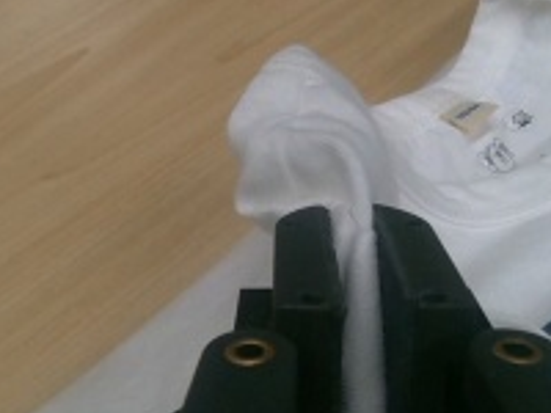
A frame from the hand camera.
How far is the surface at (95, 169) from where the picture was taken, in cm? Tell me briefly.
Looking through the camera, the surface at (95, 169) is about 23.6 centimeters away.
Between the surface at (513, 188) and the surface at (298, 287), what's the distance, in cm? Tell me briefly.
The distance of the surface at (513, 188) from the surface at (298, 287) is about 10.4 centimeters.
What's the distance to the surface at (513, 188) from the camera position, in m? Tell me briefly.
In camera coordinates, the surface at (513, 188) has a depth of 0.162 meters.
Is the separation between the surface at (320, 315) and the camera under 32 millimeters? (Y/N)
N
